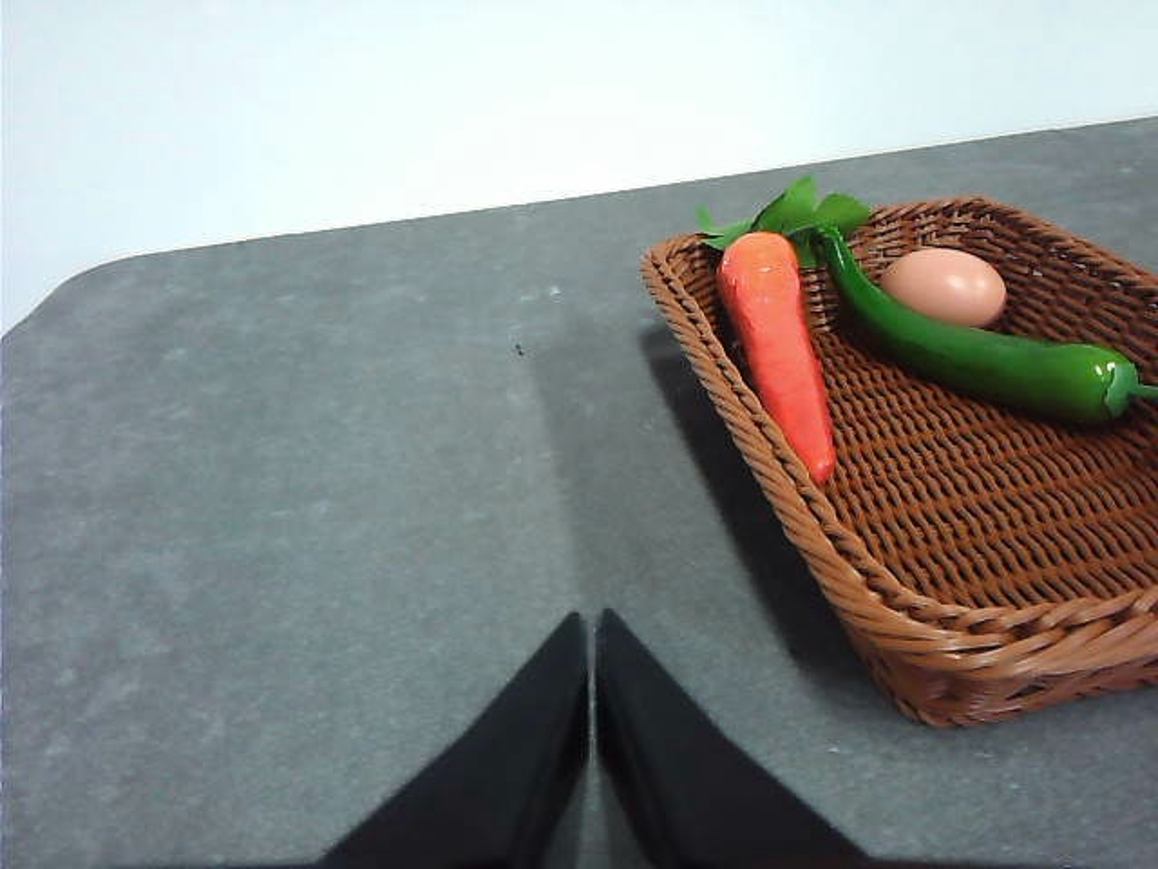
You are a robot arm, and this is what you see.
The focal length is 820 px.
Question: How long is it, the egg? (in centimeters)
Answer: around 5.6 cm

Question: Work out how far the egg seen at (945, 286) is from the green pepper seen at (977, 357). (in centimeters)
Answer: around 5.6 cm

